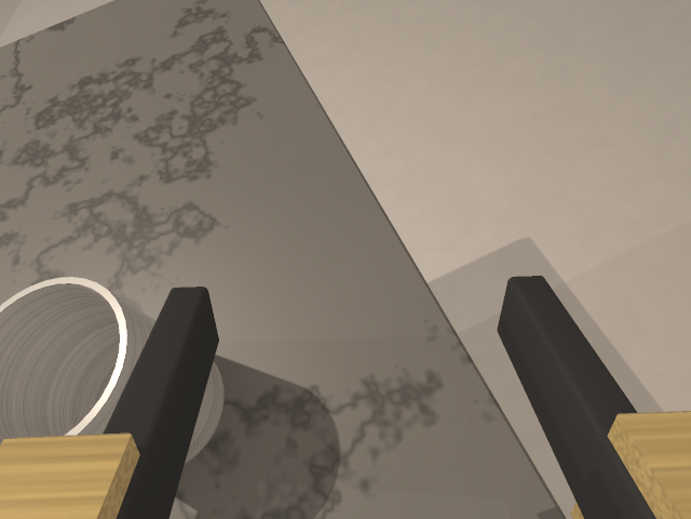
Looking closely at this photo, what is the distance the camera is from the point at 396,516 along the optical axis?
223 mm

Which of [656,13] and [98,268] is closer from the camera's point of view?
[98,268]

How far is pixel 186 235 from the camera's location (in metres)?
0.319

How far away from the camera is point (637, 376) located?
93.5 centimetres

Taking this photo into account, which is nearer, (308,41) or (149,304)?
(149,304)

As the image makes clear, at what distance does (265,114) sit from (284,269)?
0.140 m

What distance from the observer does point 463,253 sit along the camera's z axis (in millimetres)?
1117

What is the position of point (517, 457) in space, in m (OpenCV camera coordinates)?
(0.085, 0.098, 0.227)

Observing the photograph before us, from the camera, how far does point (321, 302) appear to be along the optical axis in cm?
28.1

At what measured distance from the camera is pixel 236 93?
376 millimetres

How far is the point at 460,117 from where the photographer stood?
4.298ft

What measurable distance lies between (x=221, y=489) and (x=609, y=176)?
3.979 feet

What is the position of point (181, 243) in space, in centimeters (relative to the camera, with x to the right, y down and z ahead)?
(-11.3, -1.1, 31.6)

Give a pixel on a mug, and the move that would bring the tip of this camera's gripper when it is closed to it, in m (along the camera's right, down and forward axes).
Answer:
[77, 361], offset (-0.145, 0.041, 0.124)

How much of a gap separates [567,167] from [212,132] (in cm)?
107.6

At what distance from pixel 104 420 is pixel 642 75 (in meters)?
1.553

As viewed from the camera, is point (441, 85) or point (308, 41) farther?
point (308, 41)

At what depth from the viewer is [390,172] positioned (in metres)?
1.260
